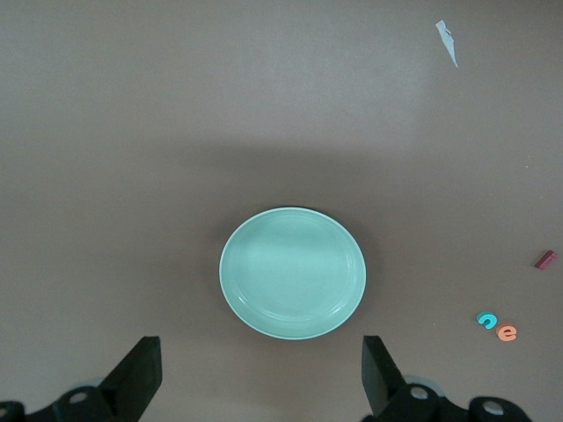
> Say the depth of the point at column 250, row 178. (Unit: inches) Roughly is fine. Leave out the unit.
18
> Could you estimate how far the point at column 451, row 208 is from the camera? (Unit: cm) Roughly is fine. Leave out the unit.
44
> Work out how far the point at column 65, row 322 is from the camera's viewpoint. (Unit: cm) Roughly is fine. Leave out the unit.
53
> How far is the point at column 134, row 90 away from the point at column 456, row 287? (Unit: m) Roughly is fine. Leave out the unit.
0.50
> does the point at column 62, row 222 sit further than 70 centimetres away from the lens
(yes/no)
no
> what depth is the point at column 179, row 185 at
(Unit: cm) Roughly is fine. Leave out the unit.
46
